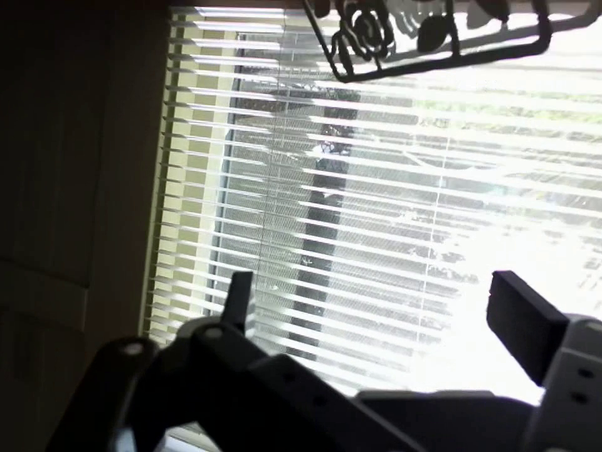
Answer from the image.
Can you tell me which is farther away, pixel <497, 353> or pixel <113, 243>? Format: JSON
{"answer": "pixel <113, 243>"}
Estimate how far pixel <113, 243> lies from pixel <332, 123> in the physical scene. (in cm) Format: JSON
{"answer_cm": 39.5}
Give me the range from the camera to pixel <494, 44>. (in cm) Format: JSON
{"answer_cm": 50.2}
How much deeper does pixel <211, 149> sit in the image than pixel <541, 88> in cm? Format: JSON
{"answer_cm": 16.7}
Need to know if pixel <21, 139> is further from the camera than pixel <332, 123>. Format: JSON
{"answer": true}
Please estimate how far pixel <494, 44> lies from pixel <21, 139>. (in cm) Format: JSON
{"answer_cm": 75.2}
